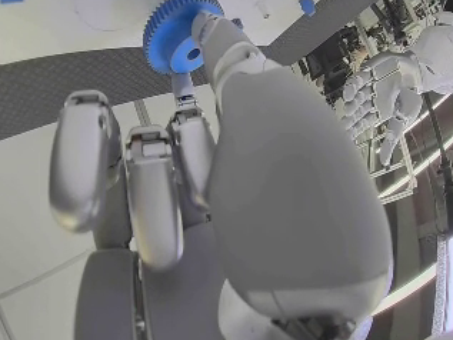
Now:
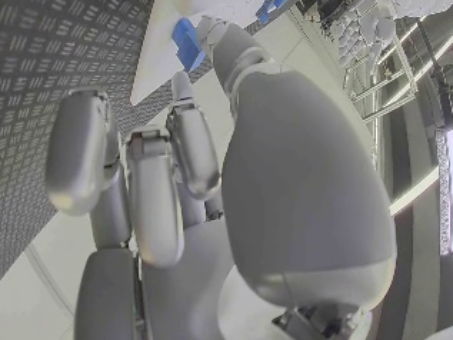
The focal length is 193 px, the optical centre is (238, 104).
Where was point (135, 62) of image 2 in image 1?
out of view
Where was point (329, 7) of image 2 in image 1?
[336, 82]
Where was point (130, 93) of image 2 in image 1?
out of view
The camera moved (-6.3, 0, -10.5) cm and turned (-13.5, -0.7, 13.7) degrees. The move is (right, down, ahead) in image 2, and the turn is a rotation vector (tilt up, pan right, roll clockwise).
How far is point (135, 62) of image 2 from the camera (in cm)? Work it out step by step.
In image 1: out of view, so can't triangulate
Depth by eye ≈ 12.8 cm
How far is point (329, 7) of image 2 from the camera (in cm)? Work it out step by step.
In image 1: (336, 82)
Lens distortion: too large to triangulate
Depth by eye ≈ 191.5 cm
